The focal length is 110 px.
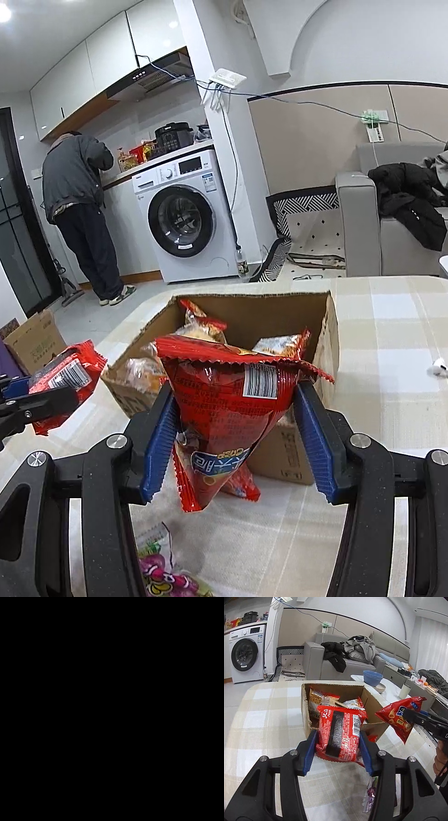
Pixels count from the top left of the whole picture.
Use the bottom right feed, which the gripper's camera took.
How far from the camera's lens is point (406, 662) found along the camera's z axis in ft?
13.20

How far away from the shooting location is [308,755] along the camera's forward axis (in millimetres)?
81

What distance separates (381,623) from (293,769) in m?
4.28

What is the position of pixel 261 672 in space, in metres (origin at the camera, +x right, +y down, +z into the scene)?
(-1.607, -0.789, 1.775)

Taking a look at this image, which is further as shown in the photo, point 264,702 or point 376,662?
point 376,662

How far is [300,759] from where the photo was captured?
0.07m

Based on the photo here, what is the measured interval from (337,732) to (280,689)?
63.0 cm

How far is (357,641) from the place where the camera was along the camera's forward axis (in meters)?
2.43

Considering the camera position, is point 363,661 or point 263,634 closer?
point 263,634

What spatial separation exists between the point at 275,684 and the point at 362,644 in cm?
257.8

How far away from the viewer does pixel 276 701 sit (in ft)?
1.71

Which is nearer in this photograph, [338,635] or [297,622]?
[297,622]

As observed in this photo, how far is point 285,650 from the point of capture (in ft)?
7.58

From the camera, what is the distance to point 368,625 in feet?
8.30

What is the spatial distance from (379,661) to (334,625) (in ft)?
5.30

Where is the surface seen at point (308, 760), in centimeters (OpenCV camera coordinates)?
(-2.3, 4.2, 7.8)

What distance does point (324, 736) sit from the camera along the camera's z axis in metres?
0.11
